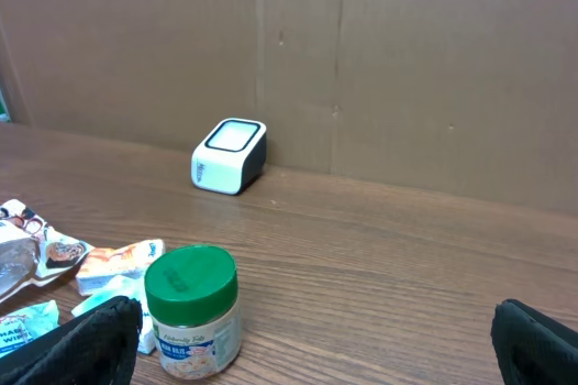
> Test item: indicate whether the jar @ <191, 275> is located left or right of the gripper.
left
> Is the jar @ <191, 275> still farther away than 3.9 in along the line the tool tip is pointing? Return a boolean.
true
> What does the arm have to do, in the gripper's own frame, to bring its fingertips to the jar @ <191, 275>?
left by 3.9 in, down by 3.8 in, forward by 5.4 in
